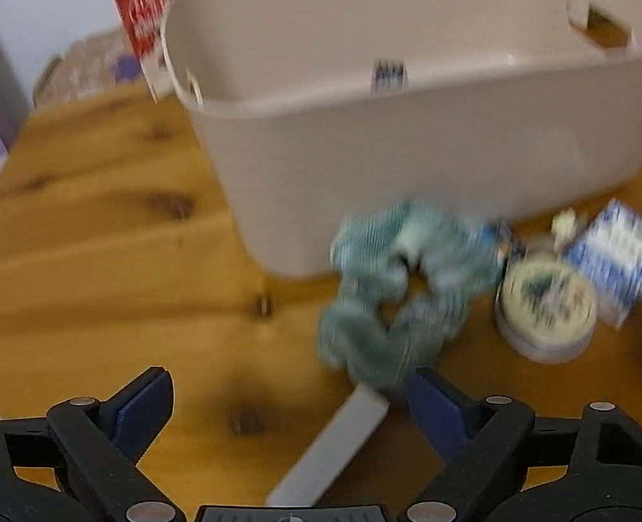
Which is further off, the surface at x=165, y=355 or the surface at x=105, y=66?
the surface at x=105, y=66
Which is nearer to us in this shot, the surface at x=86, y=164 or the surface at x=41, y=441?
the surface at x=41, y=441
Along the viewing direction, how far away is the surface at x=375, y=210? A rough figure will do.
21 cm
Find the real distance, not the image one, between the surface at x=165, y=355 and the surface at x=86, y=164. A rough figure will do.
21 cm
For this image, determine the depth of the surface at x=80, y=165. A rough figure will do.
36 cm
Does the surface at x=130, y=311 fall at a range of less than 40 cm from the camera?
yes
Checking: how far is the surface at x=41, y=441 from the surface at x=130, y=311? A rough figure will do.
18 cm
